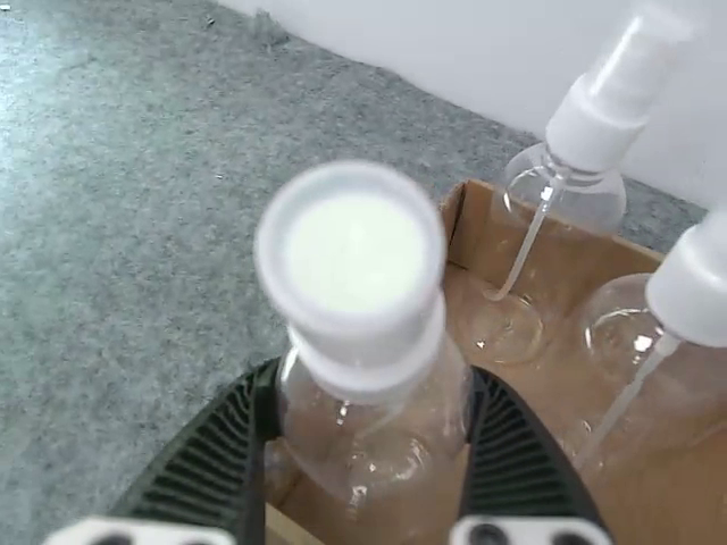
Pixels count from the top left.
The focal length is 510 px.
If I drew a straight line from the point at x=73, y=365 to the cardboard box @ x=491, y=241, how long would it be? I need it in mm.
Around 189 millimetres

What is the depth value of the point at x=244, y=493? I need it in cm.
Around 8.7 centimetres

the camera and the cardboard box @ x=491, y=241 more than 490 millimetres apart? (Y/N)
N

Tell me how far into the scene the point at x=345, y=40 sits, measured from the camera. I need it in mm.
Around 363 millimetres

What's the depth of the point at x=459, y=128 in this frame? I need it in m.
Around 0.334 metres

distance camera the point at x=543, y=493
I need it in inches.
Around 3.3 inches

